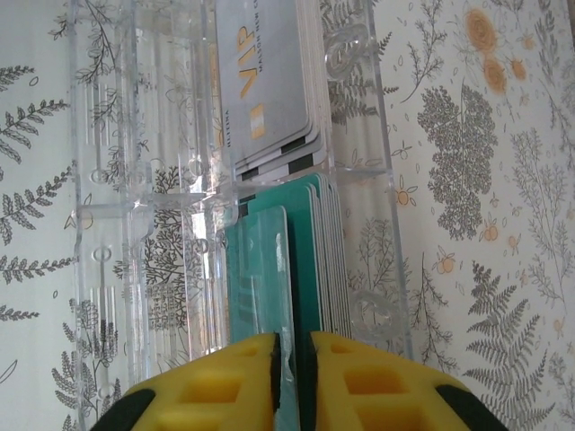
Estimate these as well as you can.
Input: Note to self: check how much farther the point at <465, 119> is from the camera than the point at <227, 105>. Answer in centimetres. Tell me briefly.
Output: Approximately 14.4 centimetres.
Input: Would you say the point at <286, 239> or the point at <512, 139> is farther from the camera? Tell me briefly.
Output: The point at <512, 139> lies farther out.
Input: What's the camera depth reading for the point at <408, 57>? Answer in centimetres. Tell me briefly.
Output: Estimated at 26.5 centimetres.
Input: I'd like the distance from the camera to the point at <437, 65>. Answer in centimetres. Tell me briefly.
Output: The point at <437, 65> sits about 27.8 centimetres away.
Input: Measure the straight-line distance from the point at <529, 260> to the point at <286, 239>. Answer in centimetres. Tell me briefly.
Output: About 28.8 centimetres, straight-line.
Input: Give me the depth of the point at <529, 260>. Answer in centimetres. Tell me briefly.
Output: It's about 29.8 centimetres away.
